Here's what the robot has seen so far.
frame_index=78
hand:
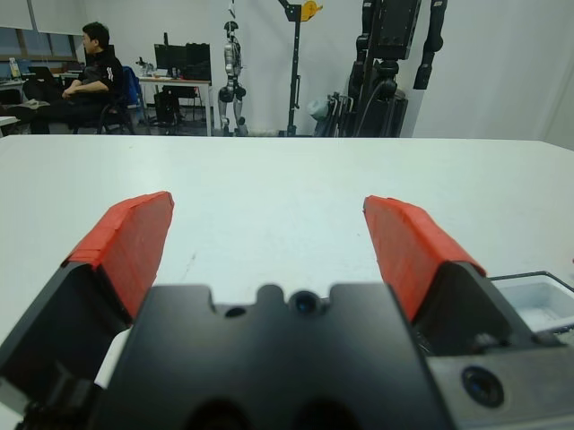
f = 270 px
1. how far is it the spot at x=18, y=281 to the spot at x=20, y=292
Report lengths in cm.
1.6
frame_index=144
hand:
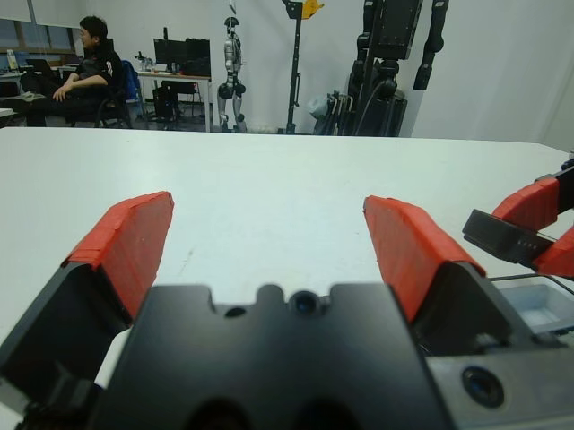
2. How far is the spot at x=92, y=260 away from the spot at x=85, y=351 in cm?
2.4
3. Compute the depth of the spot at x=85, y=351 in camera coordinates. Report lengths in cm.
7.1
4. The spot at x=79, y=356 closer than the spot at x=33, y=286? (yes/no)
Yes.
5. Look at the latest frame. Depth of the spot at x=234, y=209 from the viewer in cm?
30.7
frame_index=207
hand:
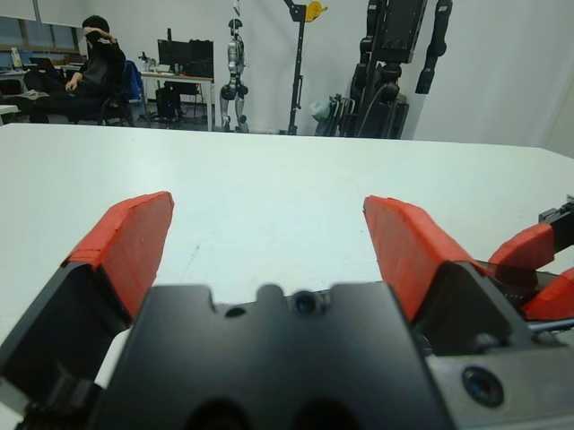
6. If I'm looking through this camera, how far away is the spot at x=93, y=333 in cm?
7.5
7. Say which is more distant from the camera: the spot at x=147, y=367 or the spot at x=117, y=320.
spot at x=117, y=320
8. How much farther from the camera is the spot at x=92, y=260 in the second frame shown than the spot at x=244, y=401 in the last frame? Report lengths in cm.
2.9
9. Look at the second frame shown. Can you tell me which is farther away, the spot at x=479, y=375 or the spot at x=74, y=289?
spot at x=74, y=289
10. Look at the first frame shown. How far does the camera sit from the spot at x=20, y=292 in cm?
19.9
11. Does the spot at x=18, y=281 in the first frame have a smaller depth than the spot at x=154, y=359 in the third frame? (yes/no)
No.
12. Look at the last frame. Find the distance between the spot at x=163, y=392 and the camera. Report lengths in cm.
4.3
